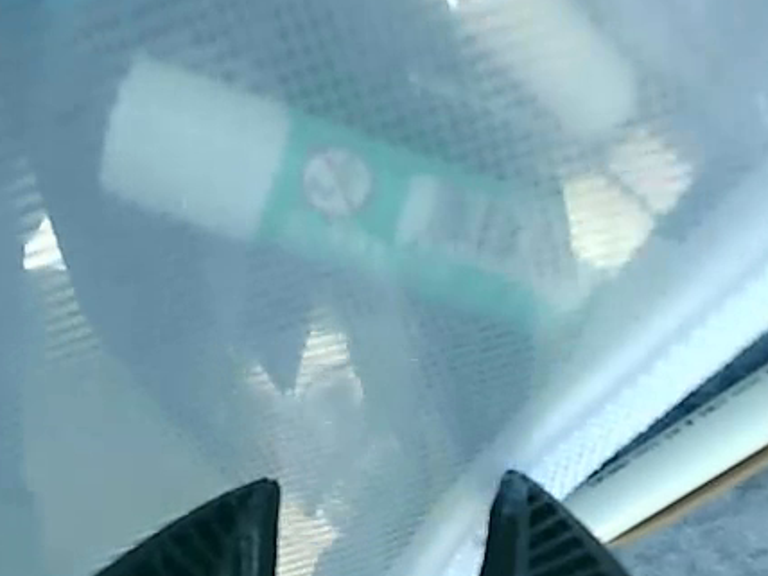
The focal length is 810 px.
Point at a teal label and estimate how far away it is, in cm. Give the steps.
Location: (368, 205)
Opposite edges: (278, 175), (554, 271)
Size in pixels = √((554 - 278)² + (271 - 175)²) = 292 px
Physical size ≈ 4.7 cm
Distance from the camera = focal length · physical size / size in pixels = 810 · 4.7 / 292 = 13.0 cm
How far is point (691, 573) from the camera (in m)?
0.157
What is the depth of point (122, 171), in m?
0.124
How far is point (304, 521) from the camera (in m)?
0.148
